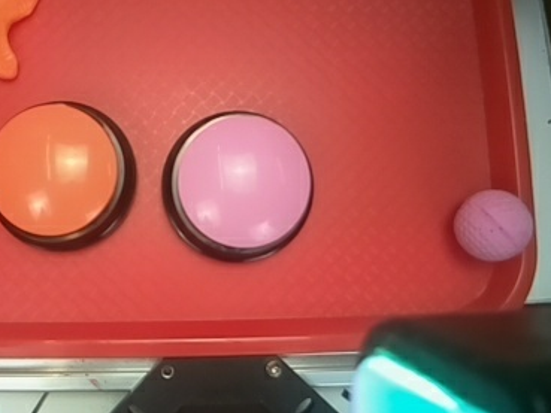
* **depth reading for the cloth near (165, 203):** Can't see any cloth.
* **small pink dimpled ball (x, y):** (492, 224)
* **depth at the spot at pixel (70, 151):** 251 millimetres.
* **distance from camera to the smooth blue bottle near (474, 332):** No smooth blue bottle in view.
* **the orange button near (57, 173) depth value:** 249 millimetres.
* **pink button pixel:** (239, 182)
